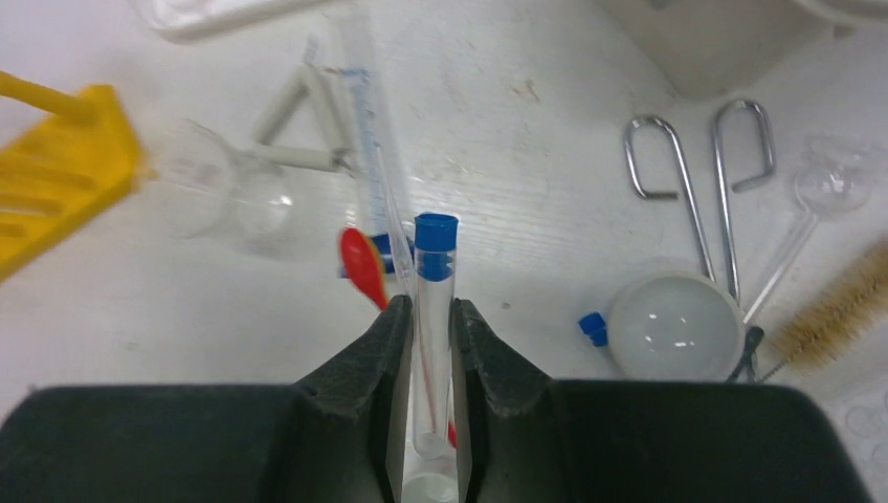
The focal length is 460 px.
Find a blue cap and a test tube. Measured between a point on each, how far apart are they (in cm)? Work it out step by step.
Blue cap: at (593, 325), depth ≈ 25.0 cm
Test tube: at (436, 225), depth ≈ 13.2 cm
Gap across the image ≈ 9.8 cm
Depth gap = 25.0 - 13.2 = 11.8 cm
Distance = sqrt(gap across the image^2 + depth gap^2) = sqrt(9.8^2 + 11.8^2) = 15.3 cm
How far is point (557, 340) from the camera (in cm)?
26.2
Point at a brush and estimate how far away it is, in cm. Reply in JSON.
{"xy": [827, 325], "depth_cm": 23.1}
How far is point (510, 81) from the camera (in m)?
0.27
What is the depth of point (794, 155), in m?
0.24
